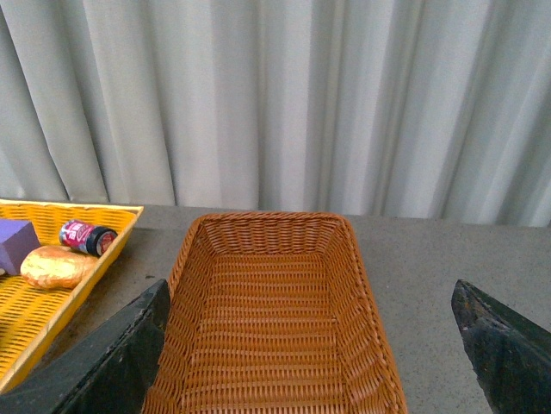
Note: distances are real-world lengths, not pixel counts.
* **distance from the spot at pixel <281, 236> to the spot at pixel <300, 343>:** 0.190 metres.
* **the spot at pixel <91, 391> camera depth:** 0.066 metres.
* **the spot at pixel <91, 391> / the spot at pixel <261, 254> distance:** 0.504 metres.
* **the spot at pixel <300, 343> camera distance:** 0.414 metres.
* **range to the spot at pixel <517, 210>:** 0.680 metres.
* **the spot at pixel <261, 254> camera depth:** 0.568 metres.
